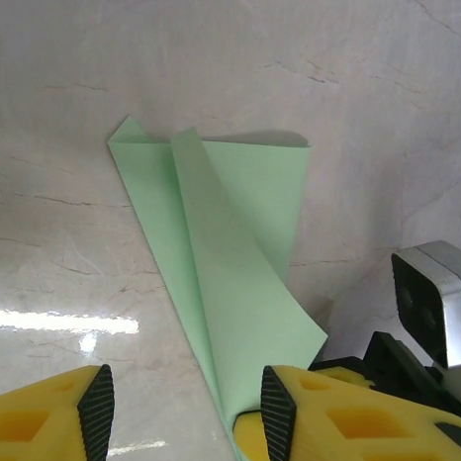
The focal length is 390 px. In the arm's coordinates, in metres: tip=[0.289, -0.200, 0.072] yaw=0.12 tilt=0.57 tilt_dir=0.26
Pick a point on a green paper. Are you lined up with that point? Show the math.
Green paper: pixel (229, 257)
Where the gripper would land: (101, 290)
Gap right in the picture ≈ 0.043 m
Gap up in the picture ≈ 0.008 m
Picture right, in the arm's axes = (cos(yaw), sin(yaw)) = (cos(0.12), sin(0.12)) = (0.993, 0.120)
Picture up, in the arm's axes = (-sin(yaw), cos(yaw)) = (-0.120, 0.993)
Move = gap right * picture right + gap up * picture up = 0.043 * (0.993, 0.120) + 0.008 * (-0.120, 0.993) = (0.042, 0.013) m
New position = tip + move = (0.289, -0.200) + (0.042, 0.013) = (0.331, -0.187) m
Distance to move = sqrt(0.042^2 + 0.013^2) = 0.044 m
Lined up (within 0.02 m)? 0.044 >= 0.02, so no
